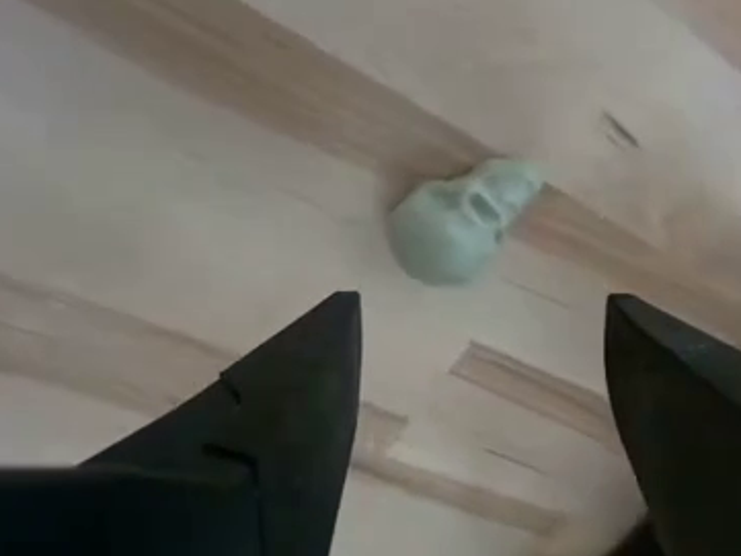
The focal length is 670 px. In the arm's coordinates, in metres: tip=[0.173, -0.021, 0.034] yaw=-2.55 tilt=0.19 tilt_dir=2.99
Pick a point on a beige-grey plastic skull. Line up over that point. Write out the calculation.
Beige-grey plastic skull: at (454, 214)
Spot straight below the gripper: (460, 223)
Gap right in the image ≈ -0.001 m
Gap up in the image ≈ 0.001 m
Image right, in the arm's axes = (cos(yaw), sin(yaw)) = (cos(-2.55), sin(-2.55)) = (-0.830, -0.558)
Image up, in the arm's axes = (-sin(yaw), cos(yaw)) = (0.558, -0.830)
Move = gap right × image right + gap up × image up = -0.001 × (-0.830, -0.558) + 0.001 × (0.558, -0.830) = (0.001, 0.000) m
Target = tip + move = (0.173, -0.021) + (0.001, 0.000) = (0.174, -0.021) m
Distance to move = √(0.001² + 0.000²) = 0.001 m
Lined up before the move (within 0.02 m)? 0.001 < 0.02, so yes
